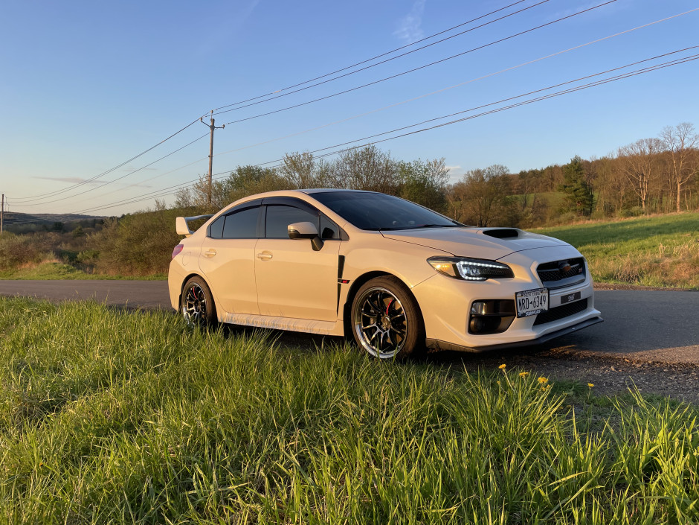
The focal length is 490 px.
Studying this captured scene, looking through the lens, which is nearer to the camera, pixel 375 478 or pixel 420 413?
pixel 375 478

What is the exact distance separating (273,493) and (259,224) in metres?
3.79

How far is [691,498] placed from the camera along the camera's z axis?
1.81 meters

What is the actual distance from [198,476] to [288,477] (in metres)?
0.45

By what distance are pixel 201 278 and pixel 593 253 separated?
23.3 metres

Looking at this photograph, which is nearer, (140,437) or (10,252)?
(140,437)

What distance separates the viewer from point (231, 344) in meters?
4.32

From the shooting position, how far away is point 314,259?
4699 mm

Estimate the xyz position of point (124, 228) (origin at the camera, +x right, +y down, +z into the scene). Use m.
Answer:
(-15.78, -2.35, 34.59)

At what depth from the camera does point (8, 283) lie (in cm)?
2297

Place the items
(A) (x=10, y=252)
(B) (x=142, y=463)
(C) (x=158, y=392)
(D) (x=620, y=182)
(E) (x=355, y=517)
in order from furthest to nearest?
(D) (x=620, y=182) → (A) (x=10, y=252) → (C) (x=158, y=392) → (B) (x=142, y=463) → (E) (x=355, y=517)

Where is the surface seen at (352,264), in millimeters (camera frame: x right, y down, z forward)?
(23, 20, 4395)

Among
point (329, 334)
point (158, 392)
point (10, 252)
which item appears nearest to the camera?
point (158, 392)

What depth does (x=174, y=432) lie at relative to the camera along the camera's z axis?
274 centimetres

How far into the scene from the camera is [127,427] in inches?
124

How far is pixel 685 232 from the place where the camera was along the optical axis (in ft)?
96.1

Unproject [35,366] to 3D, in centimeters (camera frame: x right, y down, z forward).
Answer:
(-303, 100, 476)

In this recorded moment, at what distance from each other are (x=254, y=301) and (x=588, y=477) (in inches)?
155

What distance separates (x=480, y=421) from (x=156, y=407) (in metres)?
2.10

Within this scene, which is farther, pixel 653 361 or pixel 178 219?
pixel 178 219

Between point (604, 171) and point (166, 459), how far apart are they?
234 ft

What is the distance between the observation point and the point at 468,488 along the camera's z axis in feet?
6.39

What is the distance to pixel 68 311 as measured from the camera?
6.63 metres
